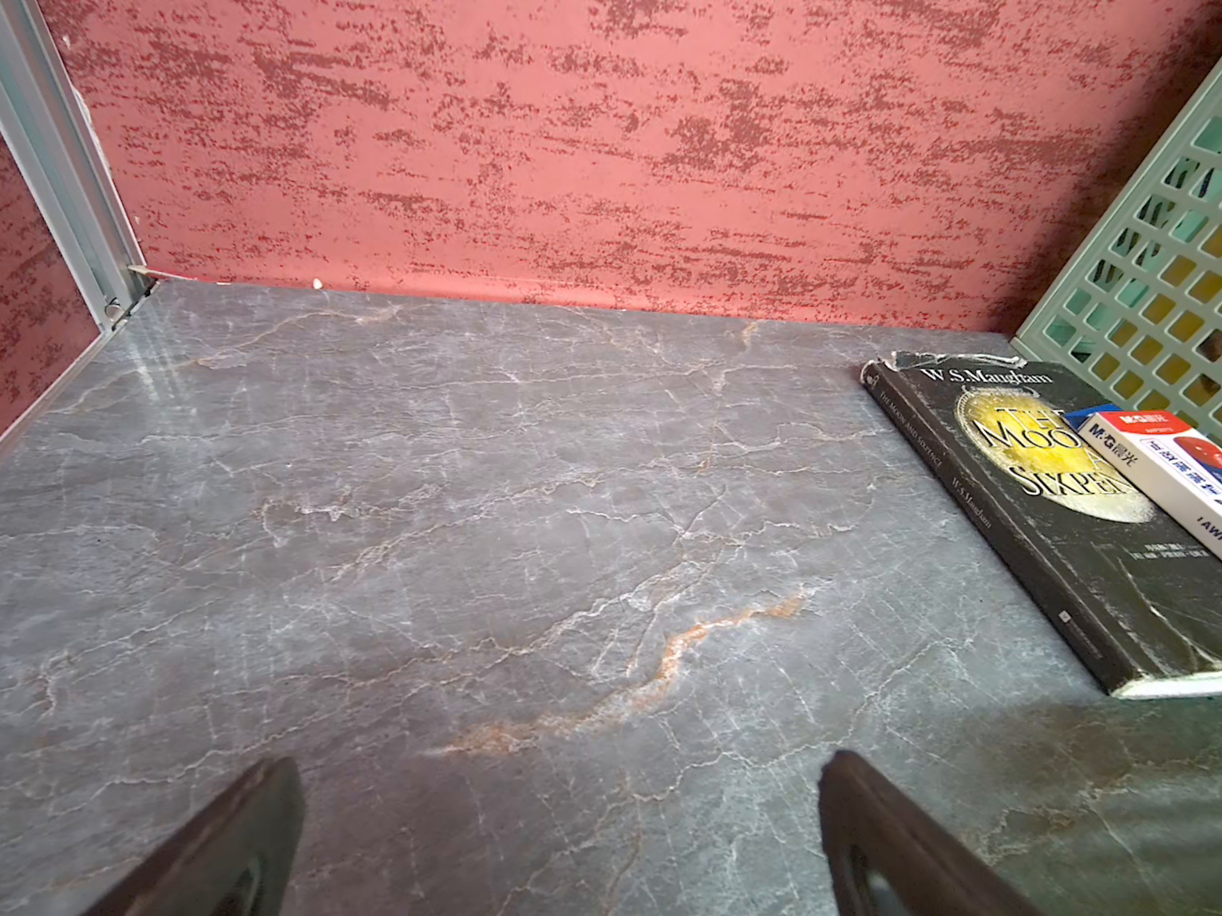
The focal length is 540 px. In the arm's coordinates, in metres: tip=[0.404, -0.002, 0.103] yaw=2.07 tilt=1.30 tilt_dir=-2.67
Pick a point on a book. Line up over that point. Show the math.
Book: at (1089, 531)
Going straight down, the gripper lands at: (523, 908)
Error right in the picture ≈ 0.280 m
Error up in the picture ≈ 0.147 m
Picture right, in the arm's axes = (cos(yaw), sin(yaw)) = (cos(2.07), sin(2.07)) = (-0.479, 0.878)
Picture up, in the arm's axes = (-sin(yaw), cos(yaw)) = (-0.878, -0.479)
Move = error right * picture right + error up * picture up = 0.280 * (-0.479, 0.878) + 0.147 * (-0.878, -0.479) = (-0.263, 0.175) m
Target = tip + move = (0.404, -0.002) + (-0.263, 0.175) = (0.141, 0.173) m
Length of the move = sqrt((-0.263)^2 + 0.175^2) = 0.316 m
Lined up to begin with (within 0.02 m)? 0.316 >= 0.02, so no
